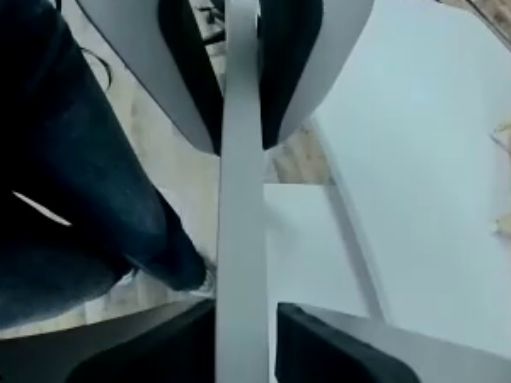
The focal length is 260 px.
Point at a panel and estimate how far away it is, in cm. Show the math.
Pixel: (241, 228)
Endpoints: (217, 265), (266, 265)
Size in the image = 266 - 217 = 49 px
True size ≈ 1.8 cm
Distance from the camera = focal length × true size / size in the image = 260 × 1.8 / 49 = 9.6 cm
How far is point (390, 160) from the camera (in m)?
0.222
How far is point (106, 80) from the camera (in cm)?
120.2
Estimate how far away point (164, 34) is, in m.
0.080
